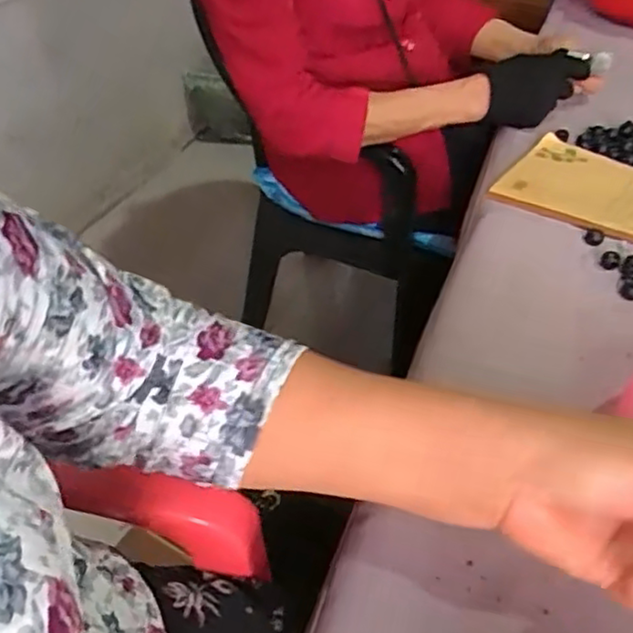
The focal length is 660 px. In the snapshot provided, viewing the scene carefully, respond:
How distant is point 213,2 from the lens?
0.74 m

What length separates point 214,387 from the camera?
0.34 meters

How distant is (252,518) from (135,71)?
5.033 ft

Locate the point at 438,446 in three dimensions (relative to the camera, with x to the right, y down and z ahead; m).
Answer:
(0.056, 0.060, 0.305)

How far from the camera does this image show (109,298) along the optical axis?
318mm

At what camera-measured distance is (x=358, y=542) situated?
0.38 meters

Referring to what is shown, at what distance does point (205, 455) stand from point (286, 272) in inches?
28.39

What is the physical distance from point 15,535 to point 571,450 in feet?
0.73

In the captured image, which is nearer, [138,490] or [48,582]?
[48,582]

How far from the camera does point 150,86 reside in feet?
5.81

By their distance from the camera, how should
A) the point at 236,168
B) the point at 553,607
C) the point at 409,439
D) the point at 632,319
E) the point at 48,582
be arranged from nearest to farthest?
the point at 48,582, the point at 409,439, the point at 553,607, the point at 632,319, the point at 236,168

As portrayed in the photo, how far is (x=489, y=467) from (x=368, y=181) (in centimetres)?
68.6

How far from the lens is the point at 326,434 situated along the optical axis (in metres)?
0.33

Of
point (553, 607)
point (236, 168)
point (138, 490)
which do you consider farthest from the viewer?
point (236, 168)

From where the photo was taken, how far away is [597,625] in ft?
1.13

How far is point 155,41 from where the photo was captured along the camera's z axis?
1646mm

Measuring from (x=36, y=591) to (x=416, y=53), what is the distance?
0.83 m

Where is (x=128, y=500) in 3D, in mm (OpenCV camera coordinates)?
(-123, 120, 429)

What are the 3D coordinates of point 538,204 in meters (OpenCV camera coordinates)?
(0.218, -0.110, 0.658)

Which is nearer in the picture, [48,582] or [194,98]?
[48,582]

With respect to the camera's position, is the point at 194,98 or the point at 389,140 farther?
the point at 194,98

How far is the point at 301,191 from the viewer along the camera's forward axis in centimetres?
98.2

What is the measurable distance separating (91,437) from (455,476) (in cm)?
18.7
